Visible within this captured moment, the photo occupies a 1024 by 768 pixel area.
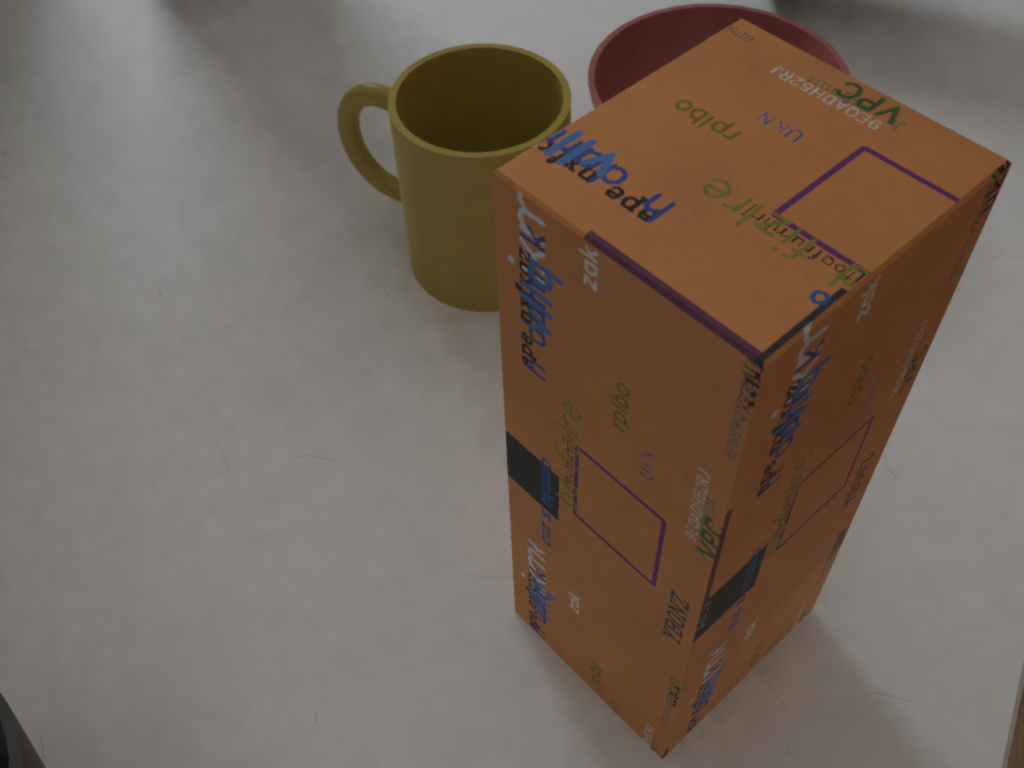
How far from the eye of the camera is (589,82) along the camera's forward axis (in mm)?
490

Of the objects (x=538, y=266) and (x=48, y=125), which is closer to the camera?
(x=538, y=266)

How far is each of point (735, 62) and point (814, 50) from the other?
1.008 feet

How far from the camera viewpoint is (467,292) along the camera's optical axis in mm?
451

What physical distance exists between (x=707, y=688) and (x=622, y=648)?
0.106 ft

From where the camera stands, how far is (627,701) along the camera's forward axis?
0.332 m

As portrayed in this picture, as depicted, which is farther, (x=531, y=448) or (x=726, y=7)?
(x=726, y=7)

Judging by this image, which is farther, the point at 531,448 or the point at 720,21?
the point at 720,21

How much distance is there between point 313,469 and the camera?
411mm

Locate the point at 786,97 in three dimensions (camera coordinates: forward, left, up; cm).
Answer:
(22.4, -5.8, 6.1)

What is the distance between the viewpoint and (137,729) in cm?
34.9

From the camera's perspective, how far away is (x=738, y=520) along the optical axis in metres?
0.228

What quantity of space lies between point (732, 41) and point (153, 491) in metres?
0.280

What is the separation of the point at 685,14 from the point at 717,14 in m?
0.016

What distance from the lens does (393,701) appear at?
35.3cm

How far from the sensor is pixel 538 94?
44.0 centimetres

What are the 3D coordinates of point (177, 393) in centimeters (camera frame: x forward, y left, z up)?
(43.6, 13.9, -0.4)

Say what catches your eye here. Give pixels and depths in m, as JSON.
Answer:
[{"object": "box", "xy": [713, 355], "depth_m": 0.189}]
